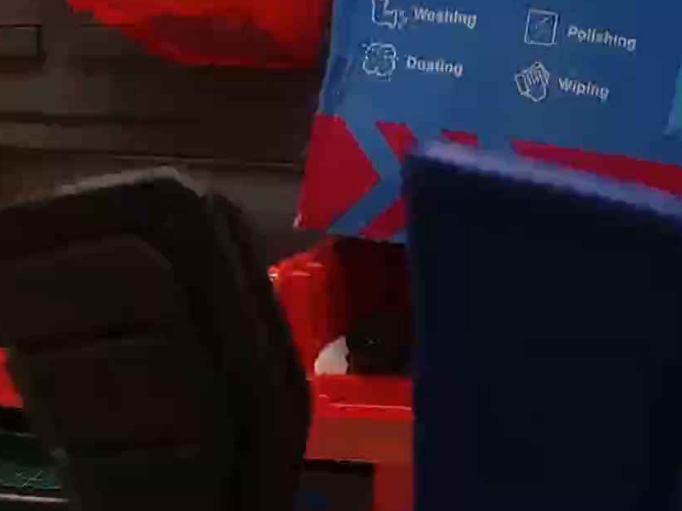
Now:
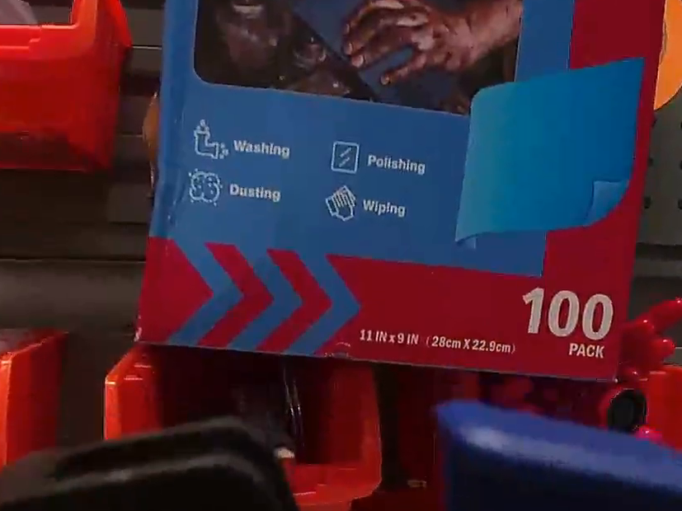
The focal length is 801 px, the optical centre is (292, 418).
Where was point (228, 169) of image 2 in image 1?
[406, 39]
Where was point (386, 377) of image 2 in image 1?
hidden
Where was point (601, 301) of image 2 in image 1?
out of view
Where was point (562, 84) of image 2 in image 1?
out of view
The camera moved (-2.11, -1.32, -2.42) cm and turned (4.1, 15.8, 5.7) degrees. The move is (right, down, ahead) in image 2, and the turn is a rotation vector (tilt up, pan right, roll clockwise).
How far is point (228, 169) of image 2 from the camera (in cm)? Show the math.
Match in image 1: (406, 39)
Lens distortion: too large to triangulate
Depth by eye ≈ 26.7 cm
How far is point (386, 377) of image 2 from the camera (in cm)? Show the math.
Match in image 1: hidden, so can't triangulate
Depth by eye ≈ 33.4 cm
